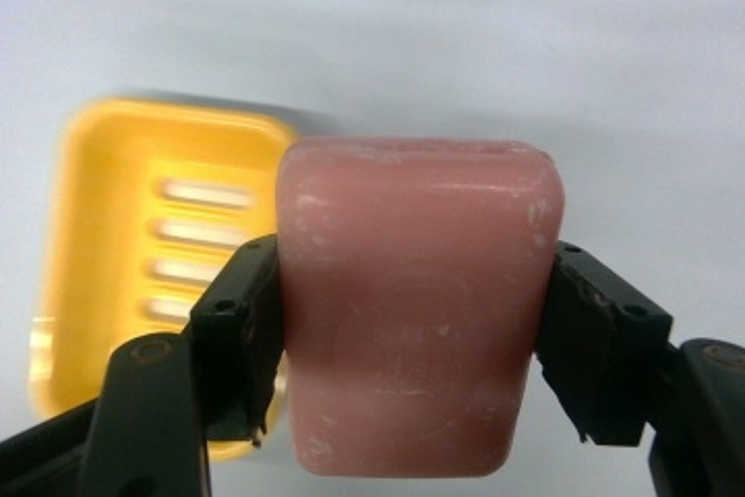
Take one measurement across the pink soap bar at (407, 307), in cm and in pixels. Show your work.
True span ~ 4.5 cm
Endpoints: (284, 307), (541, 307)
Span in the image = 541 - 284 = 257 px
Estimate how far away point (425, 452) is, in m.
0.09
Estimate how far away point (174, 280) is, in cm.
19.4
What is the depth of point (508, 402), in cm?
8.6
